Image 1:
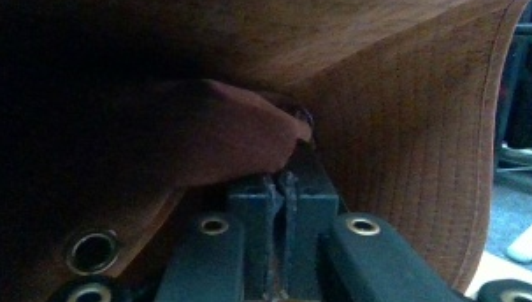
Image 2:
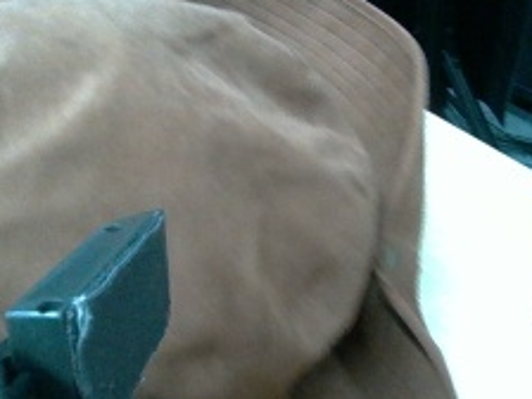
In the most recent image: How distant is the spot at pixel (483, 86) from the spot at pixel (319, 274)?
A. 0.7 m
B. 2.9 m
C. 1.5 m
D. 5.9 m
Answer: C
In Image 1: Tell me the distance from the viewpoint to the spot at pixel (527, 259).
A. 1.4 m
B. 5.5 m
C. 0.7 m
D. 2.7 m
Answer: A
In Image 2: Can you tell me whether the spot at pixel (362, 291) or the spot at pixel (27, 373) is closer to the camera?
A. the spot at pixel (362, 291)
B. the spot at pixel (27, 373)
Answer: B
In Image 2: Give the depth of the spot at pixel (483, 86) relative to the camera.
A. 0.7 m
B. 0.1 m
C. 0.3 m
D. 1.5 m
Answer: D
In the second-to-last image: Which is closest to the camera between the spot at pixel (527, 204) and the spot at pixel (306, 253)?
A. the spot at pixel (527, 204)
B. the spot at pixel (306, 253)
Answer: B
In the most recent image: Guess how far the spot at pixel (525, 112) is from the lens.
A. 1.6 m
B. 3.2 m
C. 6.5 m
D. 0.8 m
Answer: A
